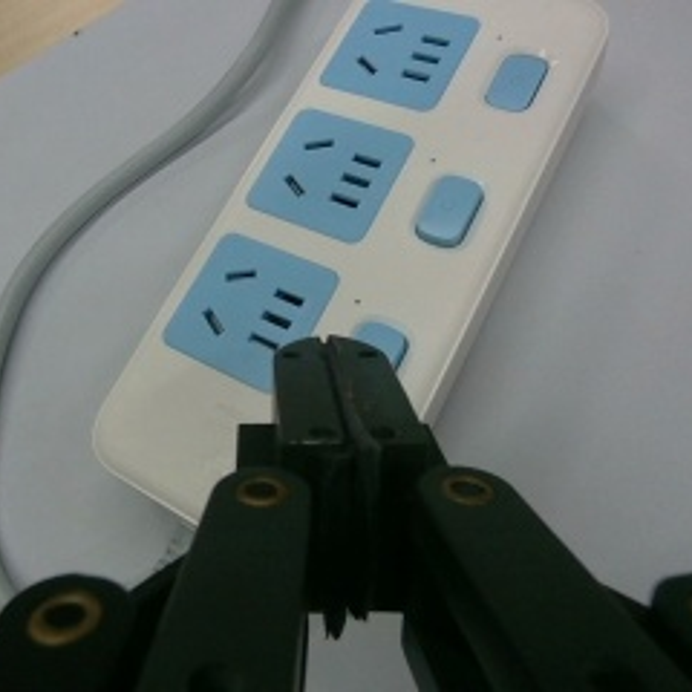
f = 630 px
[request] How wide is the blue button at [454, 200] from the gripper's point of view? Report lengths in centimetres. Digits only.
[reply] 1.2
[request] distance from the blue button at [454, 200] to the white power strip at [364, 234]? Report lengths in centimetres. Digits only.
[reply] 2.2
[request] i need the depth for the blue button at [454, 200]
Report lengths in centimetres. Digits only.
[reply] 14.9
